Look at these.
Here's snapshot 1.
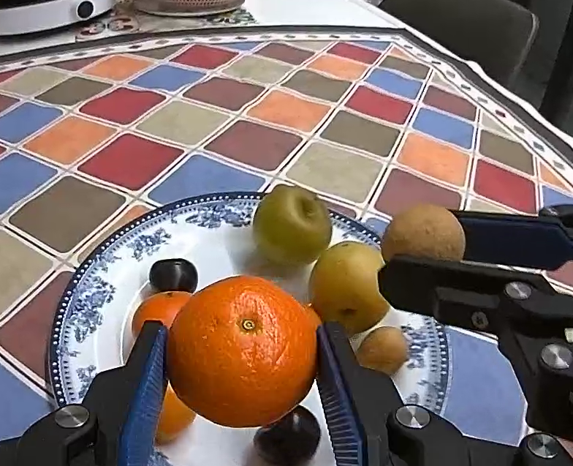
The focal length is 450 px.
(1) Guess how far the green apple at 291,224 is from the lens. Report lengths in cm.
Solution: 25.2
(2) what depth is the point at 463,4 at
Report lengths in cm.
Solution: 70.6
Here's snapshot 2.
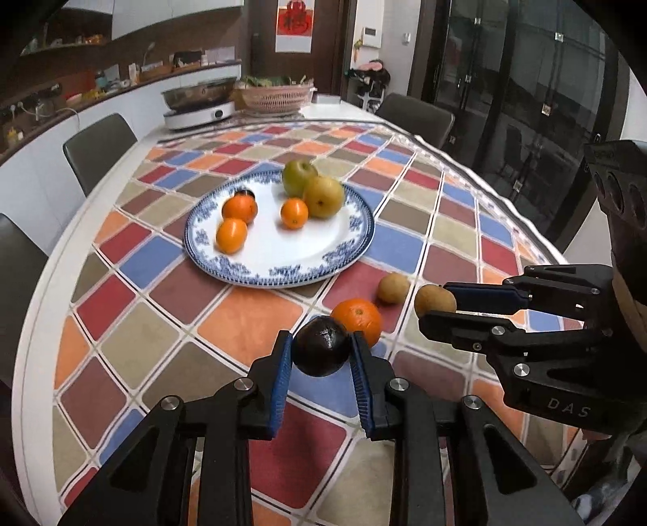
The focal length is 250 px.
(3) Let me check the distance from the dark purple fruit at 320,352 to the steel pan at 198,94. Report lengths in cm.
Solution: 78.7
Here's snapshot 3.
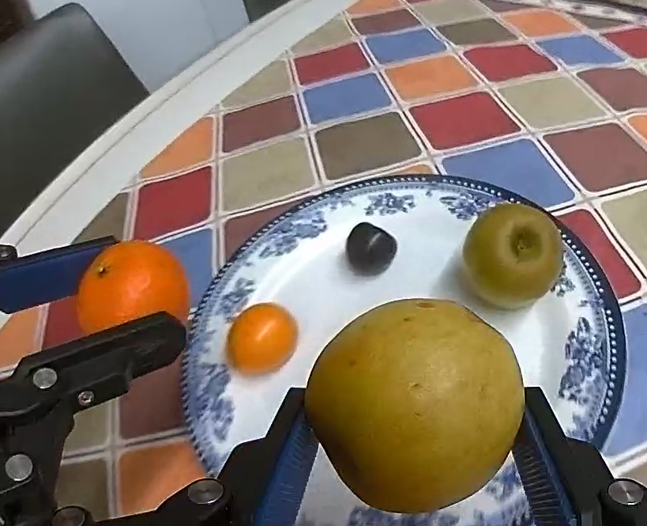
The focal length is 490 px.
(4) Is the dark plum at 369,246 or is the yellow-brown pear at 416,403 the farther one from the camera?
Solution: dark plum
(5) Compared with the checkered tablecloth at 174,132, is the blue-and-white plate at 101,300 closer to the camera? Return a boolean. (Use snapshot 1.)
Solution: True
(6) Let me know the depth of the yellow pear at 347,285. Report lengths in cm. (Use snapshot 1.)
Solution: 22.6
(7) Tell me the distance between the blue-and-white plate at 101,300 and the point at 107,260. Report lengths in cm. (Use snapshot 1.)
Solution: 2.9
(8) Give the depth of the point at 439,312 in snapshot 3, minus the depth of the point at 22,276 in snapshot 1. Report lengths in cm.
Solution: -13.8
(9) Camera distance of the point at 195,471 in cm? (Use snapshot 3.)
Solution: 21.7
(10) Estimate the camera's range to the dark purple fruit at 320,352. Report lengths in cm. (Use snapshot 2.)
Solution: 10.0
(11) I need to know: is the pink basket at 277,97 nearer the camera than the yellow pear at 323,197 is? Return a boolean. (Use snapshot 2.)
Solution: False
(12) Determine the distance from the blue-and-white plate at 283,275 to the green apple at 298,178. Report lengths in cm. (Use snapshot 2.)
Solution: 14.1
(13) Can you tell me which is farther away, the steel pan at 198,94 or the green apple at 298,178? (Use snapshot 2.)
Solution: steel pan
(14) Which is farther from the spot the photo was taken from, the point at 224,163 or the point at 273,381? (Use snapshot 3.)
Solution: point at 224,163
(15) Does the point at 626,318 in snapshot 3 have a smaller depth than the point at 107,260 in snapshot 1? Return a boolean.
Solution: True
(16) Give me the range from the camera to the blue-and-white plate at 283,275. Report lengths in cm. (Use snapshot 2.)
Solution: 21.3
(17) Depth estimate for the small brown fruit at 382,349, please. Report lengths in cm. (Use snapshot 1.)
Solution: 22.0
